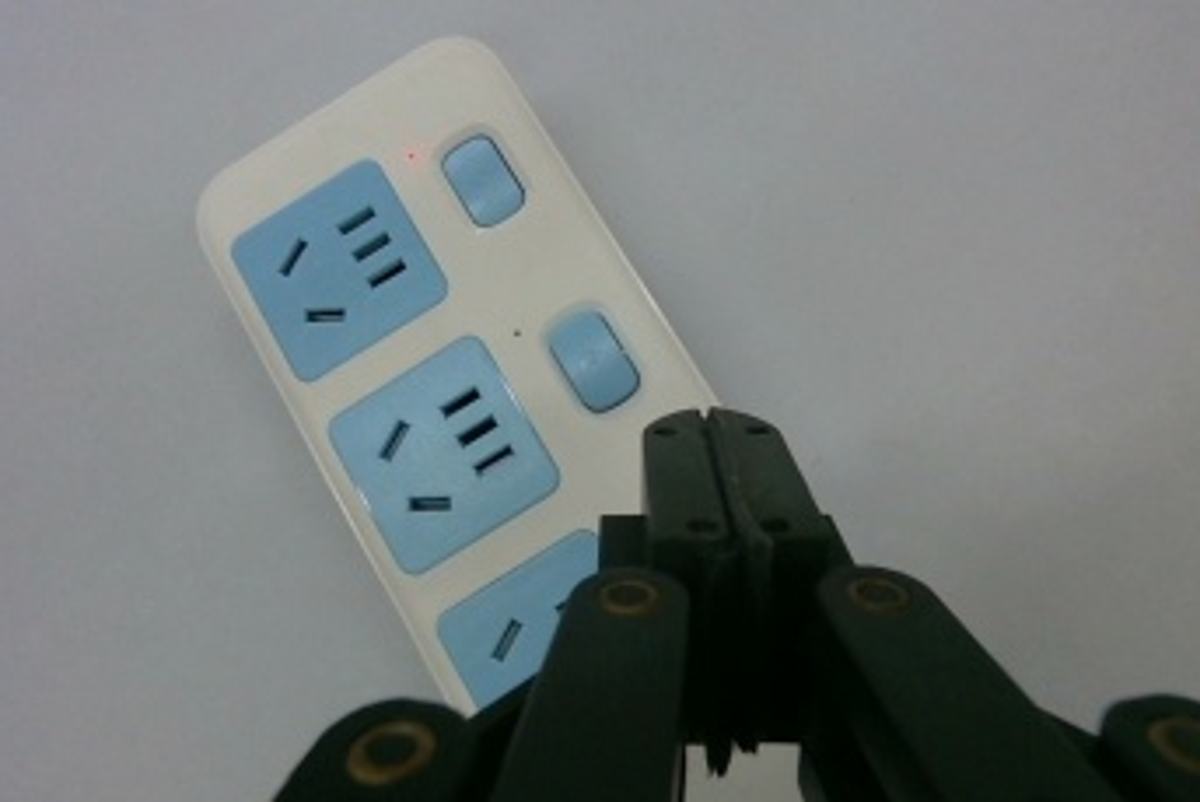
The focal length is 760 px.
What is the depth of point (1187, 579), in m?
0.16
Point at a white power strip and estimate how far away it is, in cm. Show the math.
Location: (477, 358)
Opposite edges: (318, 461), (628, 264)
Span in pixels = sqrt((628 - 318)^2 + (461 - 264)^2) = 367 px
Real span: about 6.9 cm
Distance from the camera = focal length * real span / span in pixels = 760 * 6.9 / 367 = 14.3 cm
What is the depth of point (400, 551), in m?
0.14
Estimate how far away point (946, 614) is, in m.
0.07
